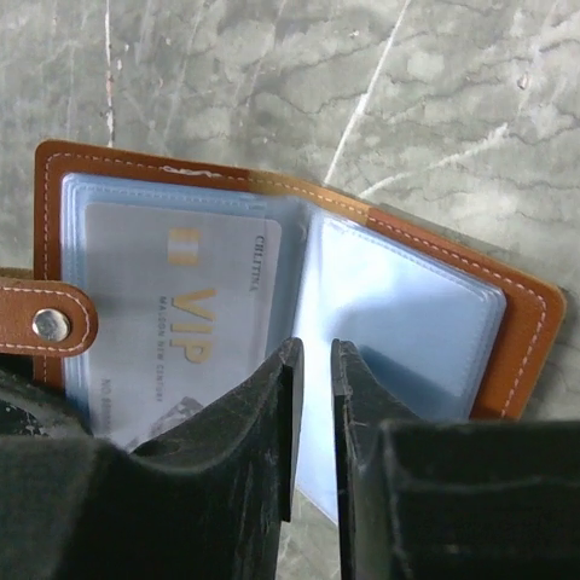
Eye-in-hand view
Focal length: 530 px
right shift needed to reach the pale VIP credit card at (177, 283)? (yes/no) no
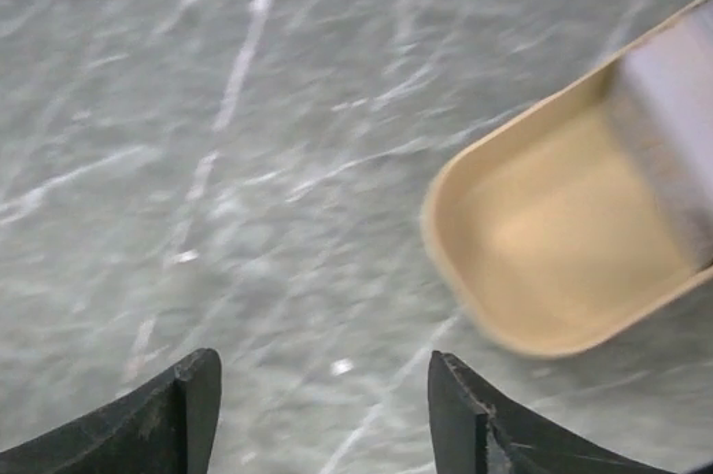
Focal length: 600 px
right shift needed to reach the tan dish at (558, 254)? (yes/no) yes
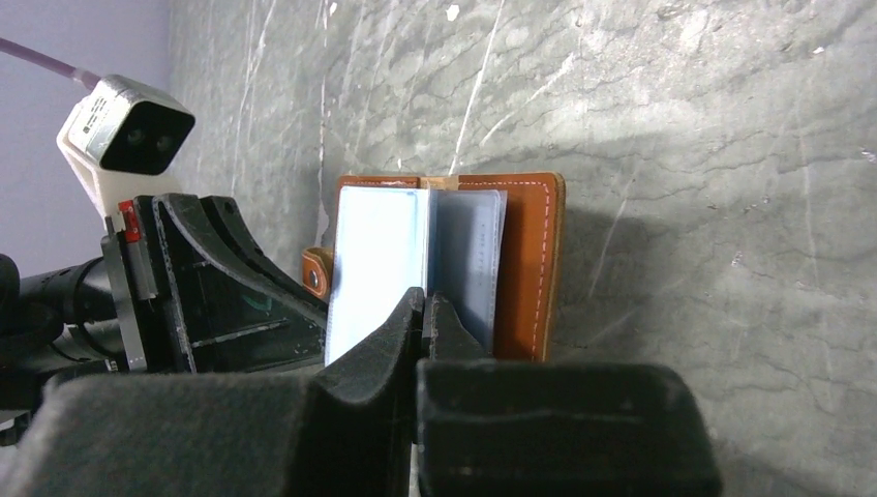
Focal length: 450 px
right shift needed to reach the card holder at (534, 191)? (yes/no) yes
